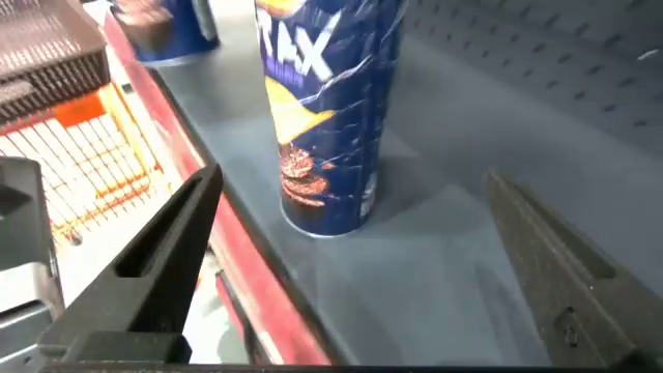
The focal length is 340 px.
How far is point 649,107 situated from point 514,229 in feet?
0.877

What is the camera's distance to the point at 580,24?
0.280m

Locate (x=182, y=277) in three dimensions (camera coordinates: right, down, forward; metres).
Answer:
(-0.039, 0.024, 0.088)

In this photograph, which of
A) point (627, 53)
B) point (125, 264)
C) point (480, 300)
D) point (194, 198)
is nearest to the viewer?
point (125, 264)

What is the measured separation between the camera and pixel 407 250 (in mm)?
223

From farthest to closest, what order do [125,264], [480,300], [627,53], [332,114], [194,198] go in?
1. [627,53]
2. [480,300]
3. [332,114]
4. [194,198]
5. [125,264]

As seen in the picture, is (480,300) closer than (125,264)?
No

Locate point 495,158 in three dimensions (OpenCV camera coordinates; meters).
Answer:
(0.139, -0.023, 0.279)

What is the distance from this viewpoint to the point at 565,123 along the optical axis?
0.307 m

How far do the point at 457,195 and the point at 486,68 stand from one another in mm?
189

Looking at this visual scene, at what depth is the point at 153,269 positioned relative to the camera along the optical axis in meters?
0.076

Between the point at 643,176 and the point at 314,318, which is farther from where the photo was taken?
the point at 643,176

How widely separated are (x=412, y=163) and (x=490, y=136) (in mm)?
81

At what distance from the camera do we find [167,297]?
79 mm

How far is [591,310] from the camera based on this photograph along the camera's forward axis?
7.0 cm

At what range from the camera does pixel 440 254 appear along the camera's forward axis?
22.1 cm

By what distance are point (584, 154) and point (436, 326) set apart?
0.685 ft

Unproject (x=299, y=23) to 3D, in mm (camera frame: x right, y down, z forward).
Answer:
(-11, -62, 128)

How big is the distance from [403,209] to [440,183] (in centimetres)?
4.1

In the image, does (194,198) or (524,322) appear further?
(524,322)

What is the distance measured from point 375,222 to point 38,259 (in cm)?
38.0

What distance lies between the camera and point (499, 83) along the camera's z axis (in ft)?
1.159

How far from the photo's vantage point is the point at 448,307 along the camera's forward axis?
0.647 ft
